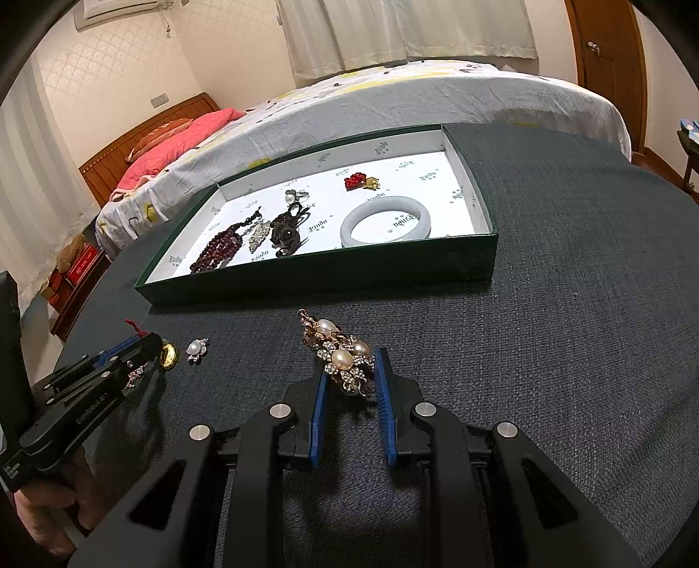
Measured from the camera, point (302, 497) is 9.7cm away.
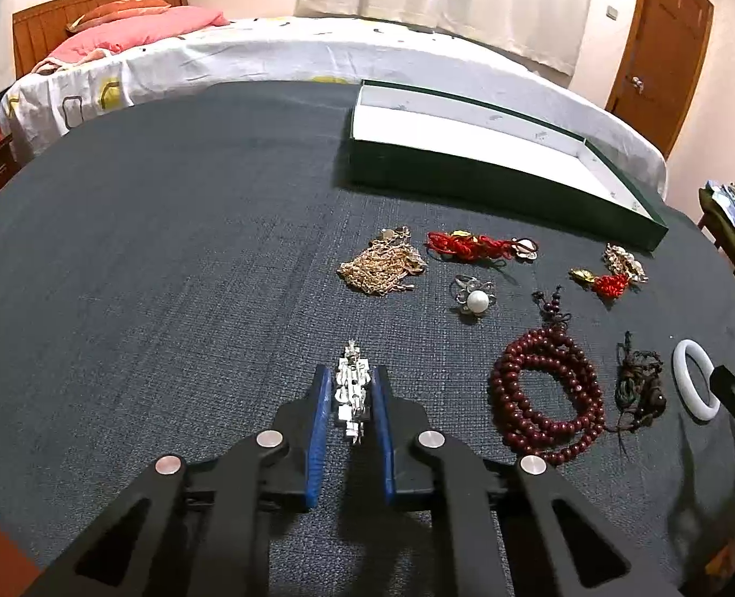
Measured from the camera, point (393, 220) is 20.4cm away.
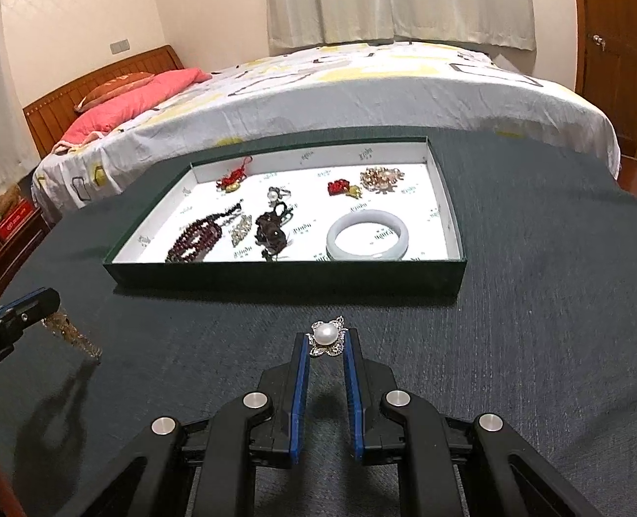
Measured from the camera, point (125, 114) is 101.3cm away.
